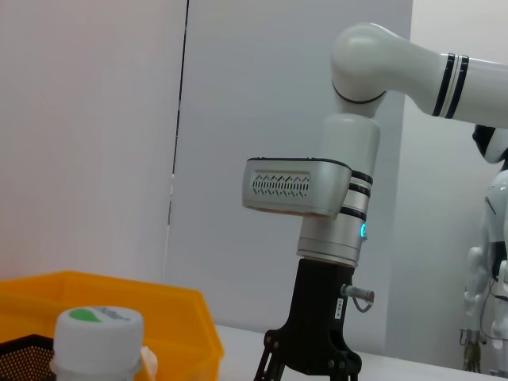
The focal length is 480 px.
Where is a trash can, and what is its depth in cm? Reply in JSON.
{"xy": [120, 310], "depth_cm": 19.1}
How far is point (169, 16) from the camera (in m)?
0.850
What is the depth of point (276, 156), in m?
0.838
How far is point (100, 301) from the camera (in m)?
0.553
